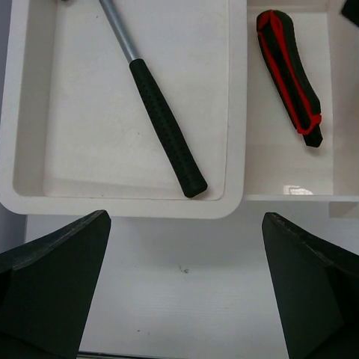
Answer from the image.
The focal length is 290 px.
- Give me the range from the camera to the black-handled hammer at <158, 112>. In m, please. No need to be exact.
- 0.25 meters
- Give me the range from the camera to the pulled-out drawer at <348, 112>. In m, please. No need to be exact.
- 0.28 meters
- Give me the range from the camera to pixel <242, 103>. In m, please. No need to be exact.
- 0.24 meters
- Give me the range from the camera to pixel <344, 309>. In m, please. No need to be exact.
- 0.07 meters
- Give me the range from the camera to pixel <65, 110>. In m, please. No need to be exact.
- 0.27 meters
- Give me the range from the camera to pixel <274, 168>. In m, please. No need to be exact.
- 0.32 meters
